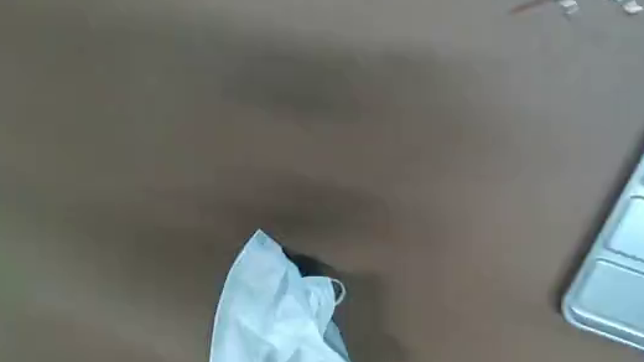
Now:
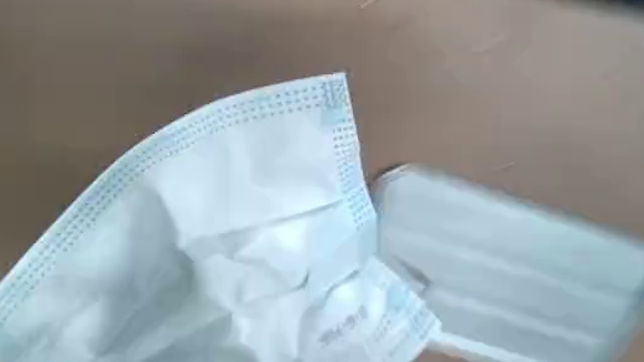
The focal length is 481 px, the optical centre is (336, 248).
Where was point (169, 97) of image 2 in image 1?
[346, 45]
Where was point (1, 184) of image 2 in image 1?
[144, 155]
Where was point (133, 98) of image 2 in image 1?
[303, 49]
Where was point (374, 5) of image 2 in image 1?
out of view
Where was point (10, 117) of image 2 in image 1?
[162, 77]
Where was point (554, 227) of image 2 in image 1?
out of view
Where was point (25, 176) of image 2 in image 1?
[169, 146]
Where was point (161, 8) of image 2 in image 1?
out of view
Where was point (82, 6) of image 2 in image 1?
out of view
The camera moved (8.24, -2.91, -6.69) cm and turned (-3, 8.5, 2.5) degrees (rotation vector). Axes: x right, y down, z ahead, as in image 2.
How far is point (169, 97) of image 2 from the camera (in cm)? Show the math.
In image 1: (346, 45)
Lens distortion: small
With the camera's turn undone = (346, 45) rotated by (3, -8.5, -2.5) degrees = (264, 14)
Shift in x = 264 - 169 = 95 px
Pixels from centre = 264 - 336 = -72 px
Depth = (focal length * move right - pixels from centre * move ahead) / shift = (481 * 8.24 - (-72) * (-6.69)) / 95 = (3963.44 - 481.68) / 95 = 3481.76 / 95 = 36.7 cm
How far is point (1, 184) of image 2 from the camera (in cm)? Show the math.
In image 1: (144, 155)
Lens distortion: small
With the camera's turn undone = (144, 155) rotated by (3, -8.5, -2.5) degrees = (47, 131)
Shift in y = 131 - 184 = -53 px
Pixels from centre = 131 - 248 = -117 px
Depth = (focal length * move down - pixels from centre * move ahead) / shift = (481 * (-2.91) - (-117) * (-6.69)) / (-53) = (-1399.71 - 782.73) / (-53) = -2182.44 / (-53) = 41.2 cm
